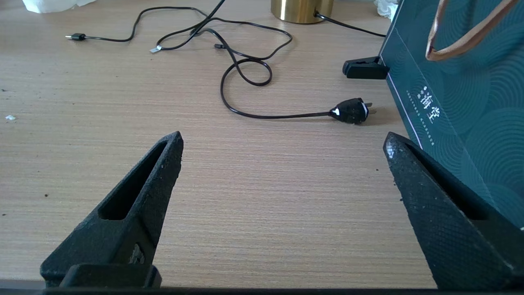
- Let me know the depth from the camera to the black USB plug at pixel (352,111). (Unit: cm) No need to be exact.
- 34 cm from the camera.
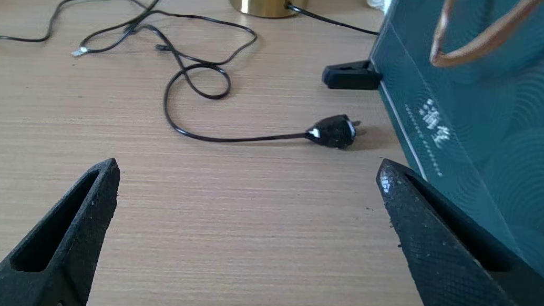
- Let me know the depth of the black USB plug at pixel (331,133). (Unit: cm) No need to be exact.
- 34 cm from the camera.
